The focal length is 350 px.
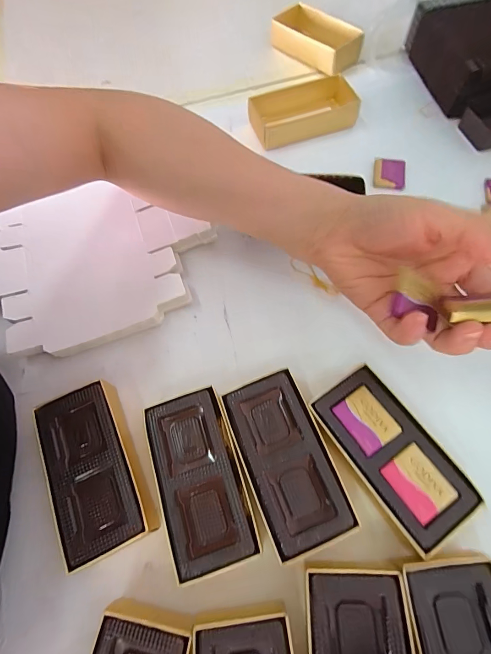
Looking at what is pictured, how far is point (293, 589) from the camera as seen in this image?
0.226 metres

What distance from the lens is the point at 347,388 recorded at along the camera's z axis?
25.4 cm

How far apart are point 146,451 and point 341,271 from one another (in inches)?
7.83

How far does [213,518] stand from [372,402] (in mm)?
135

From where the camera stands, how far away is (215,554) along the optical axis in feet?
0.710

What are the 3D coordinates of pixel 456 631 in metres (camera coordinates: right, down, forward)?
(0.123, 0.178, 0.201)

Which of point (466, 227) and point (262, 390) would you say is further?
point (262, 390)

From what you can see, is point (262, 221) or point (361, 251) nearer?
point (361, 251)

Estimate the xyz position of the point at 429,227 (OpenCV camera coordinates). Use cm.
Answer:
(10.6, -5.7, 20.0)

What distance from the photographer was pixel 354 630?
0.199 m

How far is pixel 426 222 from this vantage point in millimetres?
199

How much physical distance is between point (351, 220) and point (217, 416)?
16.4 cm

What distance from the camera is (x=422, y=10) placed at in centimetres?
41.5

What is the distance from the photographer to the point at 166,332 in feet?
1.022

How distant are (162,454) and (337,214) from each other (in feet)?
0.674

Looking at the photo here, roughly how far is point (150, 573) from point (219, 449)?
0.097 m

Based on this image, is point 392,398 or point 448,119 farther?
point 448,119

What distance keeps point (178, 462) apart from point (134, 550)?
0.072 meters

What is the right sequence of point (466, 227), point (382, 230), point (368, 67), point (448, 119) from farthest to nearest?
point (368, 67) > point (448, 119) > point (382, 230) > point (466, 227)

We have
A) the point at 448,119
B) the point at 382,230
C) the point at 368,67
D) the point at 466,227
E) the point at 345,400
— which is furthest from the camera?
the point at 368,67

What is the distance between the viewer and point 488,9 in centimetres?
39.9

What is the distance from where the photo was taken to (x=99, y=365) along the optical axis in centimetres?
29.6

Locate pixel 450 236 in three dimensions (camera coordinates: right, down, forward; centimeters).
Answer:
(11.7, -5.2, 19.7)
